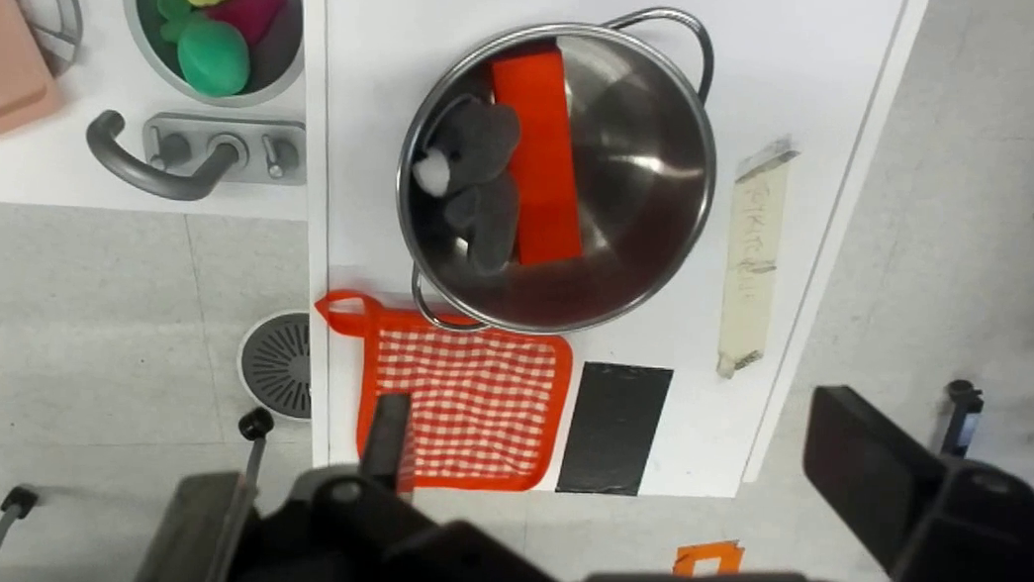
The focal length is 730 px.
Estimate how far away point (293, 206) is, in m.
0.71
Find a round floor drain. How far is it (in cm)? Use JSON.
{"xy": [274, 368], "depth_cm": 129.4}
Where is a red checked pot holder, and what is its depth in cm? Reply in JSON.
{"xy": [486, 378], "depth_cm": 37.0}
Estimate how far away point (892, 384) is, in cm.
141.4
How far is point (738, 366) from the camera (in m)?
0.38
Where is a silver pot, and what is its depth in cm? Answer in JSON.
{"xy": [644, 155], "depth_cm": 30.6}
